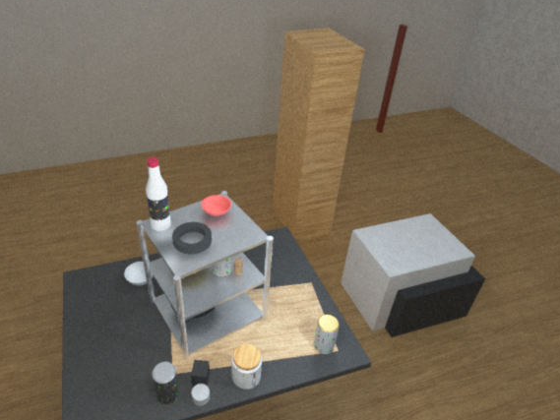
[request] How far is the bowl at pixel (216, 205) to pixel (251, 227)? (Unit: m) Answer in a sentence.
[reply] A straight line from the bowl at pixel (216, 205) to pixel (251, 227) would be 0.15 metres long.
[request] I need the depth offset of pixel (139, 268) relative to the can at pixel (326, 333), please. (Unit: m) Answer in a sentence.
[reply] The camera's distance to pixel (139, 268) is greater than its distance to the can at pixel (326, 333) by 0.26 metres.
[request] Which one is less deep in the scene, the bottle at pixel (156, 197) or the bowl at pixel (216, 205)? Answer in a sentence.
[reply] Comparing the bottle at pixel (156, 197) with the bowl at pixel (216, 205), the nearer to the camera is the bottle.
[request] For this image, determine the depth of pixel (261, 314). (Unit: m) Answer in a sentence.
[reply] The depth of pixel (261, 314) is 1.50 metres.
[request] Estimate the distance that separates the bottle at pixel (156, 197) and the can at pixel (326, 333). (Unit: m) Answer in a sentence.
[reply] The real-world distance between the bottle at pixel (156, 197) and the can at pixel (326, 333) is approximately 0.66 metres.
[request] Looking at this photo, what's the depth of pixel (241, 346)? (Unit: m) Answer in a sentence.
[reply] The depth of pixel (241, 346) is 1.28 metres.
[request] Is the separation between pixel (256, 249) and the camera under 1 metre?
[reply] no
